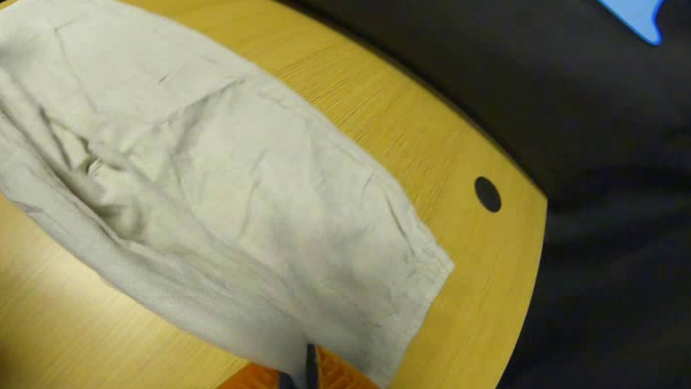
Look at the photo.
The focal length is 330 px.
Between the spot at pixel x=92, y=185 and the spot at pixel x=266, y=2, the one lying at greater depth is the spot at pixel x=266, y=2.
Of the spot at pixel x=87, y=78 and the spot at pixel x=417, y=125, the one in front from the camera's view is the spot at pixel x=87, y=78.
Between the spot at pixel x=514, y=174 and the spot at pixel x=462, y=312, the greater distance from the camera belongs to the spot at pixel x=514, y=174.
The spot at pixel x=503, y=211 appears at a camera distance of 42 centimeters.
distance from the spot at pixel x=417, y=125 to the spot at pixel x=87, y=78 is roughly 41 centimeters
